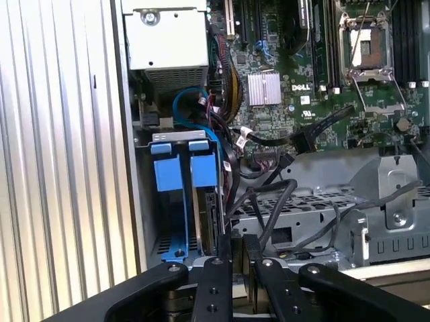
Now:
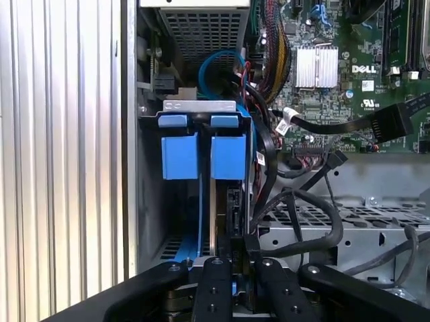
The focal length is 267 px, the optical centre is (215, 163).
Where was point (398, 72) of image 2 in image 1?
[324, 89]
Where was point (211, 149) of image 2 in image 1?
[190, 166]
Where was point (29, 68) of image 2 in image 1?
[15, 104]
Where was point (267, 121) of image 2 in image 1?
[229, 137]
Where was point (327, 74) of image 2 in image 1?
[273, 93]
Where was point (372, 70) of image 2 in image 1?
[307, 88]
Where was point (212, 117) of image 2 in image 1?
[189, 143]
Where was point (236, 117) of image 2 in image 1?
[206, 141]
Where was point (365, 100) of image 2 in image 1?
[304, 112]
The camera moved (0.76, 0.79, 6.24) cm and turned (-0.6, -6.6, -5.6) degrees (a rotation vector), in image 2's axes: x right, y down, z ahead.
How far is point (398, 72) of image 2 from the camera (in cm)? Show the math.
Same point in image 1: (324, 89)
Lens distortion: small
With the camera's turn undone = (324, 89) rotated by (0.6, 6.6, 5.6) degrees = (370, 95)
Disparity in x = 370 - 398 = -28 px
Pixels from centre = 370 - 215 = 155 px
Depth = (focal length * move right - pixels from centre * move ahead) / disparity = (267 * 0.76 - 155 * 6.24) / (-28) = (202.92 - 967.2) / (-28) = -764.28 / (-28) = 27.3 cm
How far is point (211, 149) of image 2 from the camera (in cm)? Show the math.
Same point in image 1: (190, 166)
Lens distortion: small
With the camera's turn undone = (190, 166) rotated by (0.6, 6.6, 5.6) degrees = (221, 162)
Disparity in y = 162 - 149 = 13 px
Pixels from centre = 162 - 163 = -1 px
Depth = (focal length * move down - pixels from centre * move ahead) / disparity = (267 * 0.79 - (-1) * 6.24) / 13 = (210.93 - (-6.24)) / 13 = 217.17 / 13 = 16.7 cm
